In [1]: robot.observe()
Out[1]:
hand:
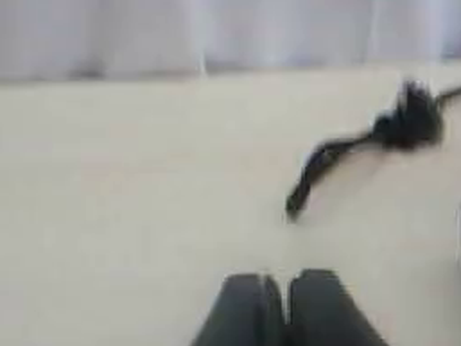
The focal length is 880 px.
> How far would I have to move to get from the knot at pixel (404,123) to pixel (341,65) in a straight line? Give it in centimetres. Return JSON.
{"result_cm": 12.4}
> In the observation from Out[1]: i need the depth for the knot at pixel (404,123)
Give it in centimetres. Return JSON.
{"result_cm": 58.6}
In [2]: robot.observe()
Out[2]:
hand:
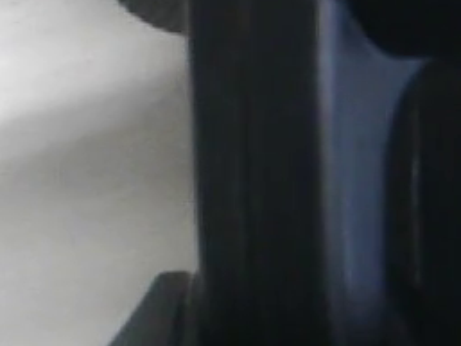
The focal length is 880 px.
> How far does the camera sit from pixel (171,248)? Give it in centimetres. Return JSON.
{"result_cm": 24.6}
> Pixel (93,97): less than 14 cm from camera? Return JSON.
{"result": false}
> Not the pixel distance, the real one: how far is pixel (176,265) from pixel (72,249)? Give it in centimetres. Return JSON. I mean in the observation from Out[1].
{"result_cm": 6.0}
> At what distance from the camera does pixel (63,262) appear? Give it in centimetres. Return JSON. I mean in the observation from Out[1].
{"result_cm": 48.0}
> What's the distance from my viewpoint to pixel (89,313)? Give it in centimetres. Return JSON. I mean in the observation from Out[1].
{"result_cm": 44.4}
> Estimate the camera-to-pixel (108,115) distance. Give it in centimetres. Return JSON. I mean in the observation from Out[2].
{"result_cm": 23.3}
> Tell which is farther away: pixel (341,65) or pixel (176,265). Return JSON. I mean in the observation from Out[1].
{"result": "pixel (341,65)"}
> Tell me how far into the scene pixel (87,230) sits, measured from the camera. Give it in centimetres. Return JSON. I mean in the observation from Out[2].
{"result_cm": 23.8}
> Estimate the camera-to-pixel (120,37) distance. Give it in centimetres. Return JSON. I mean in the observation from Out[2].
{"result_cm": 22.9}
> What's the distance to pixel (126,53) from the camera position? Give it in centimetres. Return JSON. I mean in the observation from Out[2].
{"result_cm": 23.0}
